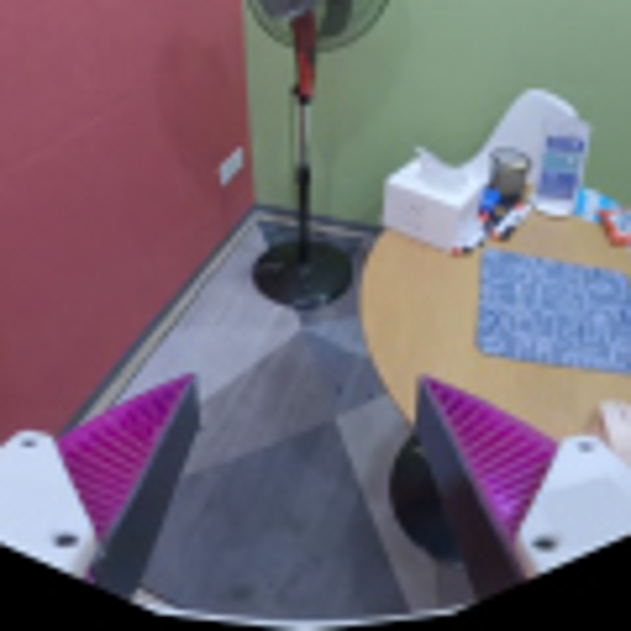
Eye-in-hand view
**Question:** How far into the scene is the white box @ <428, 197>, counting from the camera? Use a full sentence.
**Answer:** The white box @ <428, 197> appears at a camera distance of 29 inches.

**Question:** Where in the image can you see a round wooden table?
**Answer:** <454, 344>

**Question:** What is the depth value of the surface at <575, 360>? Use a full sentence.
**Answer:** Seen from the camera, the surface at <575, 360> lies at a depth of 23 inches.

